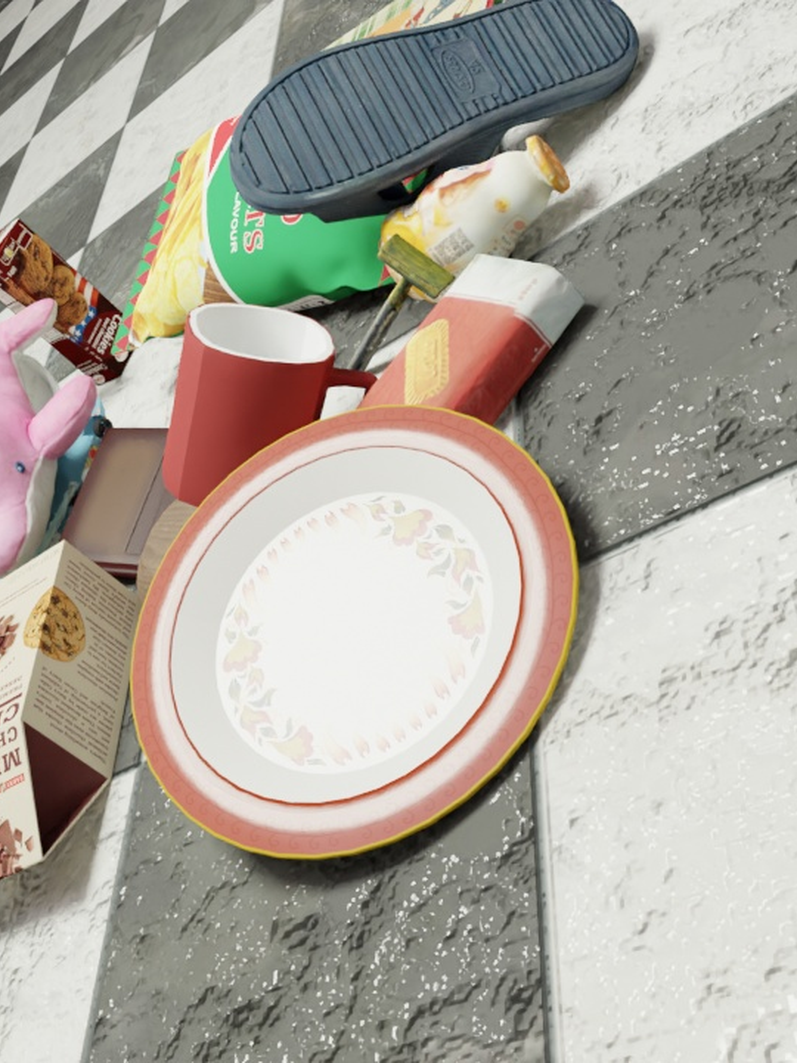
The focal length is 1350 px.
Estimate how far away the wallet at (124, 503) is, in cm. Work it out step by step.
Edge pixels: (165, 428), (97, 564)
Real size ≈ 10.3 cm
Size in pixels = √((165 - 97)² + (564 - 428)²) = 152 px
Distance = focal length · real size / size in pixels = 1350 · 10.3 / 152 = 91.5 cm
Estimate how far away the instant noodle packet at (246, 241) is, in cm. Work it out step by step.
Edge pixels: (136, 282), (386, 282)
Real size ≈ 17.6 cm
Size in pixels = 386 - 136 = 250 px
Distance = focal length · real size / size in pixels = 1350 · 17.6 / 250 = 95.0 cm
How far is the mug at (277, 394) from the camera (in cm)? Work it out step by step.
Edge pixels: (176, 500), (363, 372)
Real size ≈ 12.9 cm
Size in pixels = √((363 - 176)² + (500 - 372)²) = 227 px
Distance = focal length · real size / size in pixels = 1350 · 12.9 / 227 = 76.7 cm
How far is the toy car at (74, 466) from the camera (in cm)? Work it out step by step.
Edge pixels: (103, 407), (46, 527)
Real size ≈ 10.0 cm
Size in pixels = √((103 - 46)² + (527 - 407)²) = 133 px
Distance = focal length · real size / size in pixels = 1350 · 10.0 / 133 = 101.5 cm
